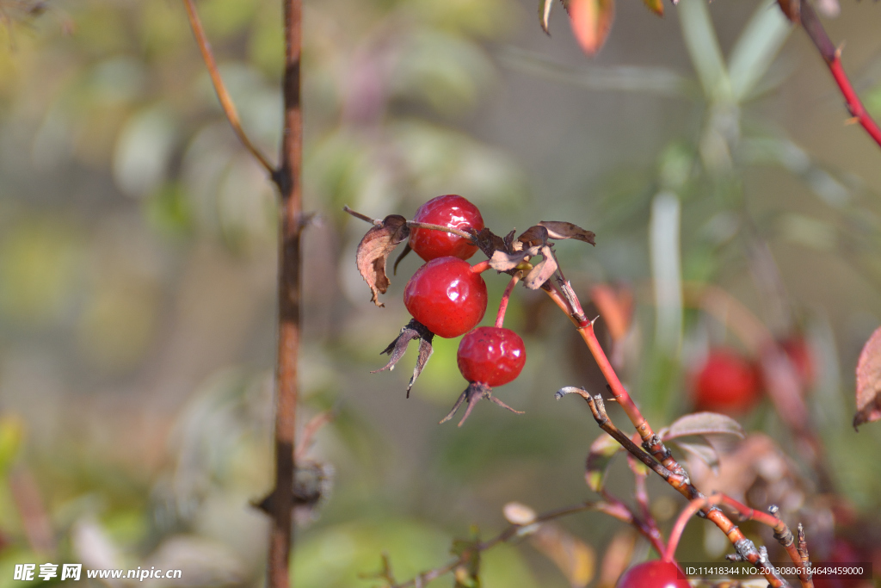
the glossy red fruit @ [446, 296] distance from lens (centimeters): 11.3
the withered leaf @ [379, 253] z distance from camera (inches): 4.5
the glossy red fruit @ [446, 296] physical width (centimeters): 1.2
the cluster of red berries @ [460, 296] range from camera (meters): 0.113
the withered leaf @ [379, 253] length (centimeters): 1.3
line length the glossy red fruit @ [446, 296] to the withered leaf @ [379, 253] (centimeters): 1.2
